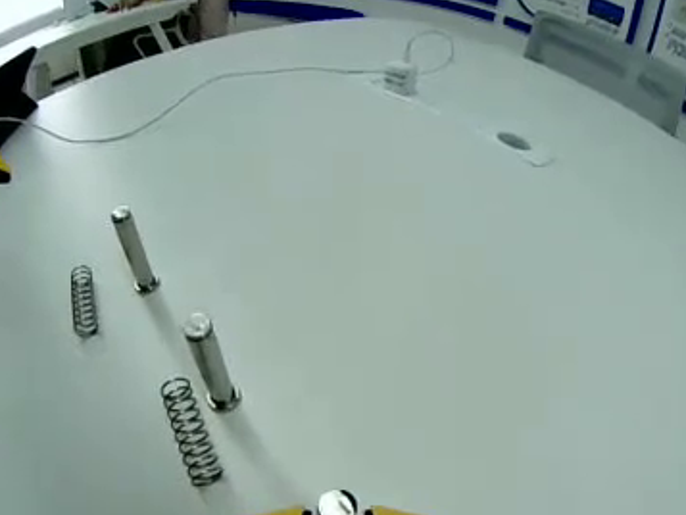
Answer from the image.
Please report the distance between the lens and the surface at 556,239. [cm] Answer in JSON. -> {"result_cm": 29.4}
Looking at this photo, what's the depth of the surface at 560,210 in cm? Answer in JSON. -> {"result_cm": 32.7}
The surface at 389,414 is how far from the camera in cm? Answer in JSON. -> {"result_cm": 18.0}
